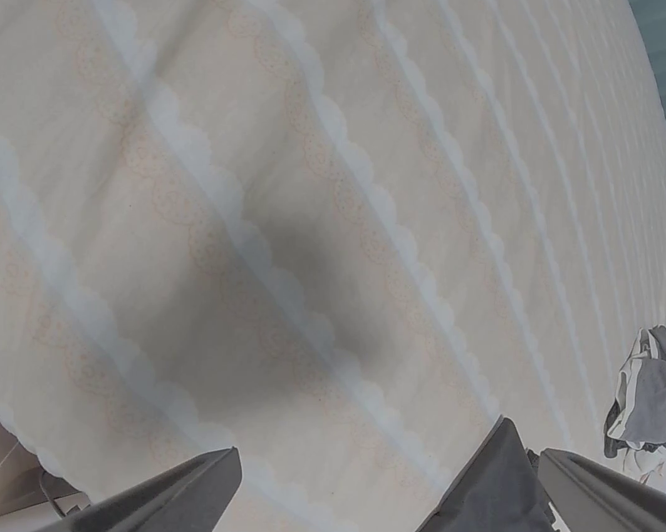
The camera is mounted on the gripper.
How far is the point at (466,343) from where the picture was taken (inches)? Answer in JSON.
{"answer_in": 8.9}
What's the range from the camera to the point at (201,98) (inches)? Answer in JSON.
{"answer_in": 5.6}
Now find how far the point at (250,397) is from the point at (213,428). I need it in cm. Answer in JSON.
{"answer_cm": 2.4}
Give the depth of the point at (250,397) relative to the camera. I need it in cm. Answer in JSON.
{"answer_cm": 15.5}
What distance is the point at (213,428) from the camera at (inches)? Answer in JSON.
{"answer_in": 5.7}
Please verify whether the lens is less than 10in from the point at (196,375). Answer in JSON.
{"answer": true}
